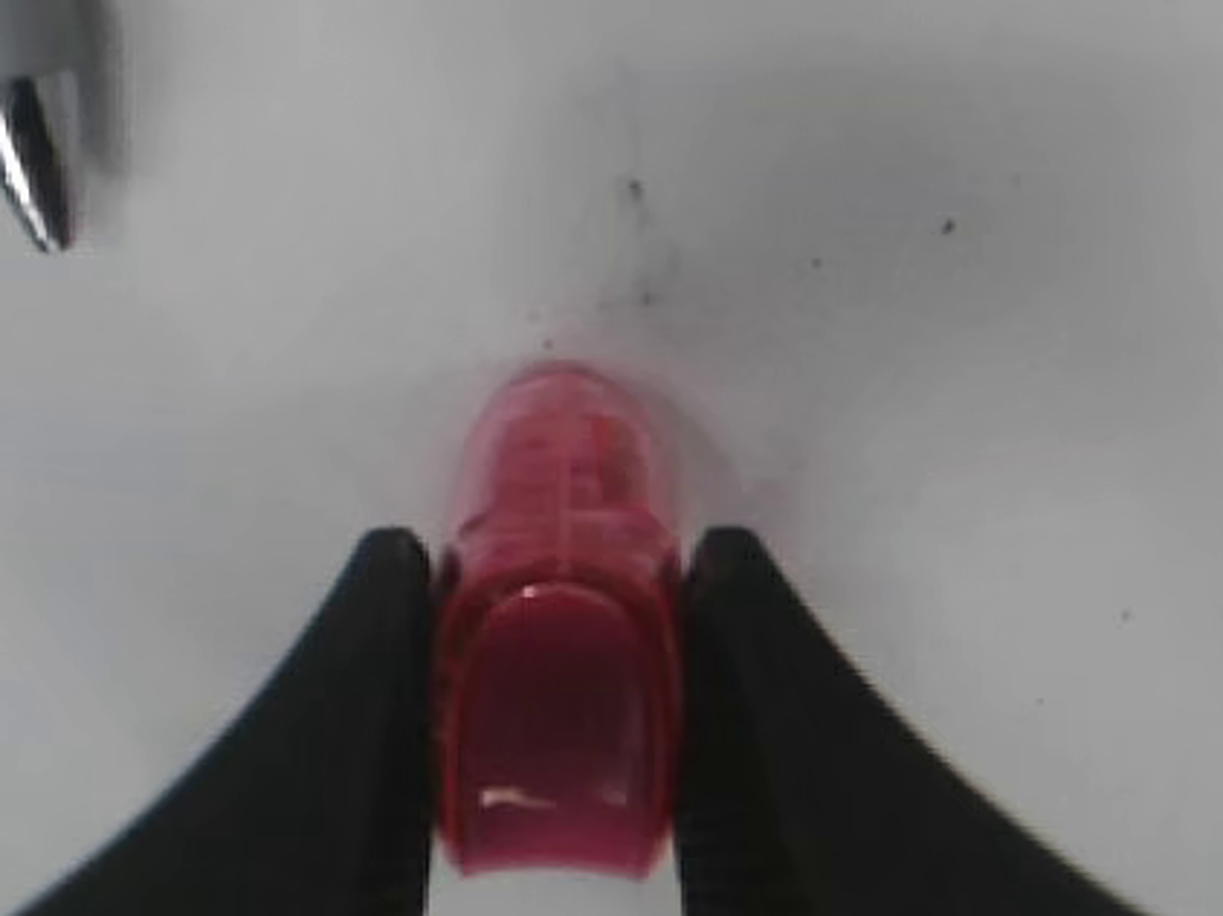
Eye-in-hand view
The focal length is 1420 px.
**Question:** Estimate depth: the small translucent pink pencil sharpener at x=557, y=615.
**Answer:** 4.0 in

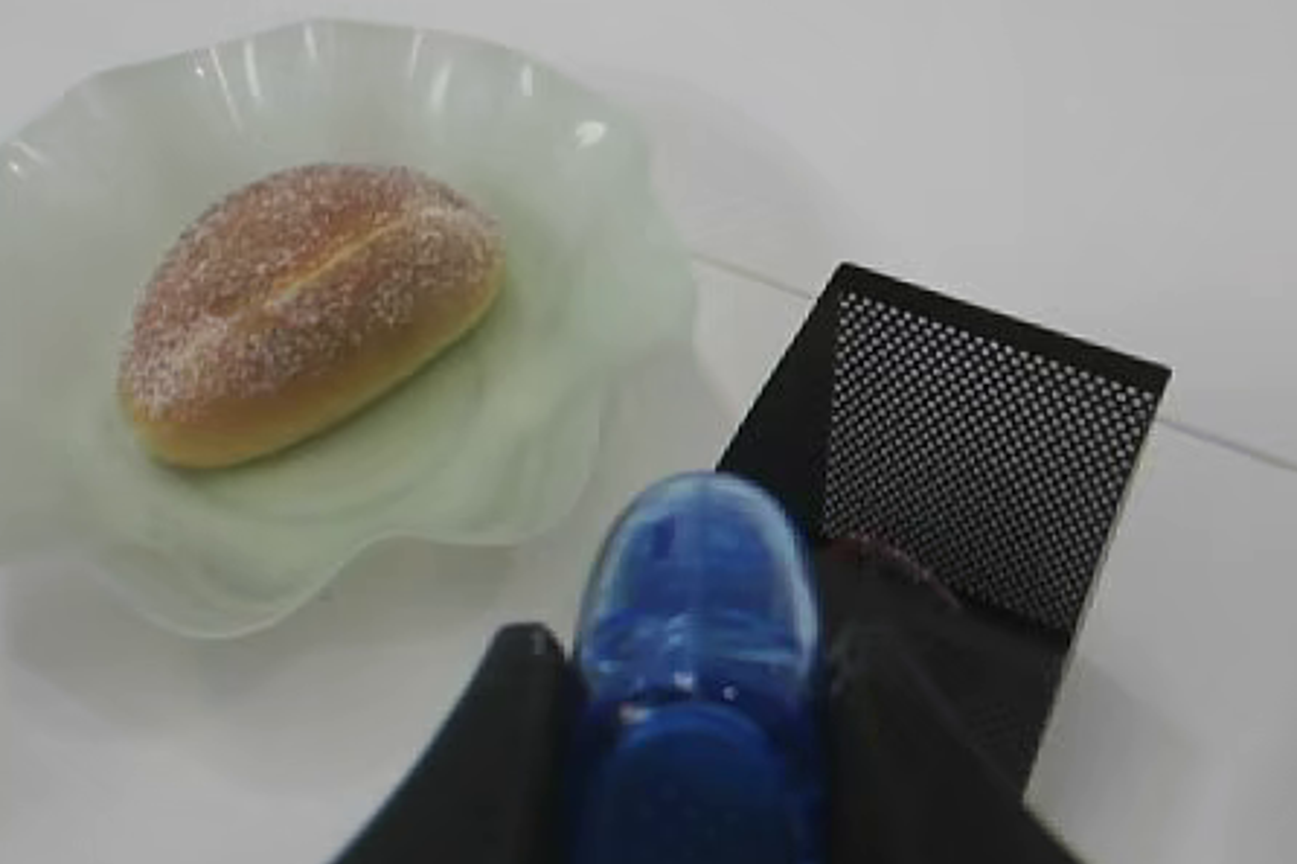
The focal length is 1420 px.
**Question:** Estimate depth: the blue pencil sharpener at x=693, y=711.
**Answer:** 3.8 in

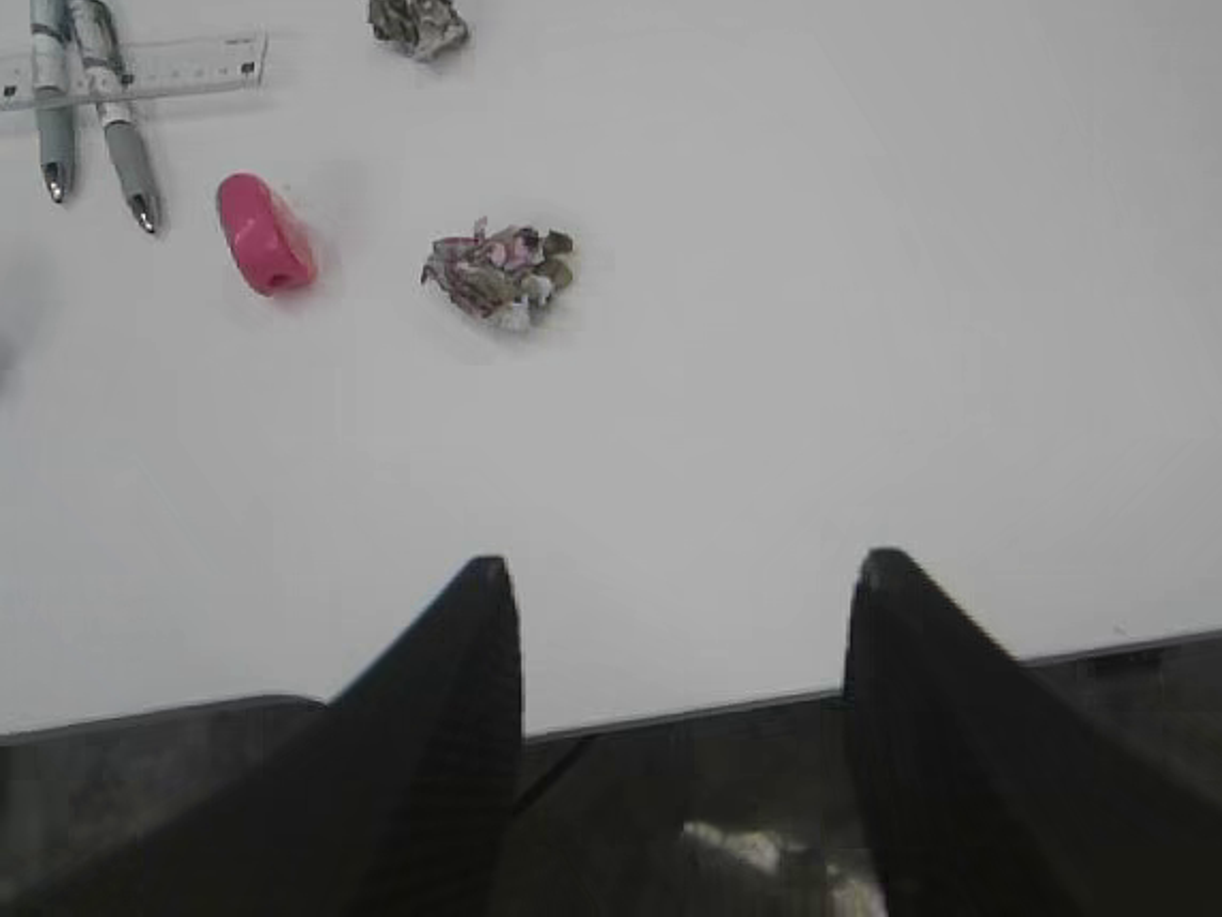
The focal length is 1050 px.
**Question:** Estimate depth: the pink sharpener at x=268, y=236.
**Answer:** 14.2 in

